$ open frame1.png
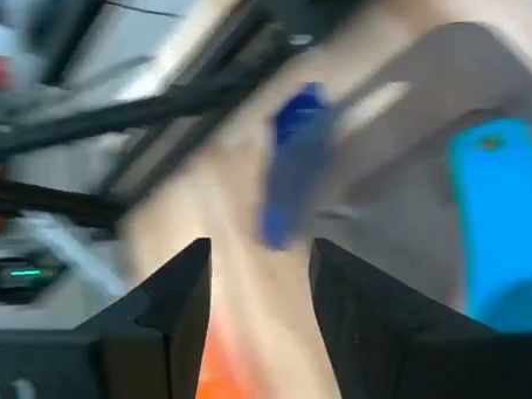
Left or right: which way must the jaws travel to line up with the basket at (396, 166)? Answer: right
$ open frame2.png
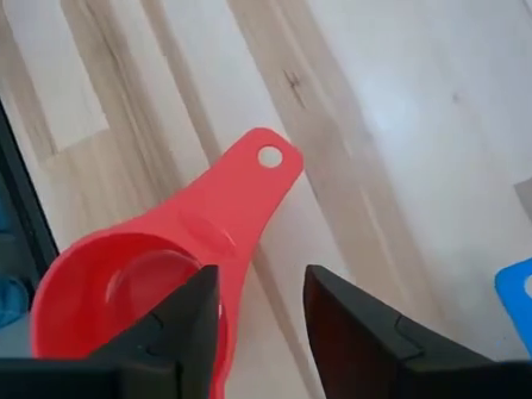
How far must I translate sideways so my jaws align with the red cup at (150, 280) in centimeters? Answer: left 5.0
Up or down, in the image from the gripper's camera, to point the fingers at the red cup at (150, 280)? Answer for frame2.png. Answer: down
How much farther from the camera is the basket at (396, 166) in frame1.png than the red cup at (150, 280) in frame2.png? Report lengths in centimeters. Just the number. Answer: 5.8
